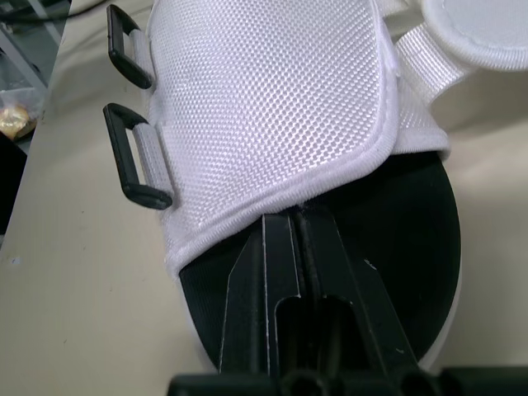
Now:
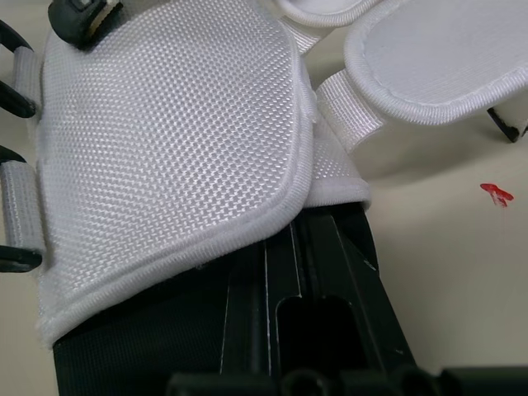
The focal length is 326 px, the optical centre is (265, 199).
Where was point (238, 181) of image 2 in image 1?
[334, 129]
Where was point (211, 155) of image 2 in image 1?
[309, 108]
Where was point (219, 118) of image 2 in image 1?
[313, 75]
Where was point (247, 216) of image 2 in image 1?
[345, 158]
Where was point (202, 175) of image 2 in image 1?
[303, 125]
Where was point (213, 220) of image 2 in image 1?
[314, 162]
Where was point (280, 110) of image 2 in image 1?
[366, 66]
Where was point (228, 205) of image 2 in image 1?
[327, 150]
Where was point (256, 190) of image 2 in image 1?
[351, 136]
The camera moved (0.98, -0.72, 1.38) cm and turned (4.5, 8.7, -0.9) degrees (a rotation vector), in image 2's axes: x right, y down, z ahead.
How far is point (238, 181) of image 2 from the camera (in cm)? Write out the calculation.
In image 1: (334, 129)
Lens distortion: small
Without the rotation = (334, 129) rotated by (-4.5, -8.7, 0.9) degrees = (284, 157)
Shift in x = 284 − 238 = 46 px
Pixels from centre = 284 − 265 = 19 px
Depth = (focal length × move right − pixels from centre × move ahead) ÷ shift = (326 × 0.98 − 19 × 1.38) ÷ 46 = (319.48 − 26.22) ÷ 46 = 293.26 ÷ 46 = 6.4 cm
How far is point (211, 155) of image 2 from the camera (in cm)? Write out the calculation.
In image 1: (309, 108)
Lens distortion: small
Without the rotation = (309, 108) rotated by (-4.5, -8.7, 0.9) degrees = (260, 136)
Shift in x = 260 − 211 = 49 px
Pixels from centre = 260 − 265 = -5 px
Depth = (focal length × move right − pixels from centre × move ahead) ÷ shift = (326 × 0.98 − (-5) × 1.38) ÷ 49 = (319.48 − (-6.9)) ÷ 49 = 326.38 ÷ 49 = 6.7 cm
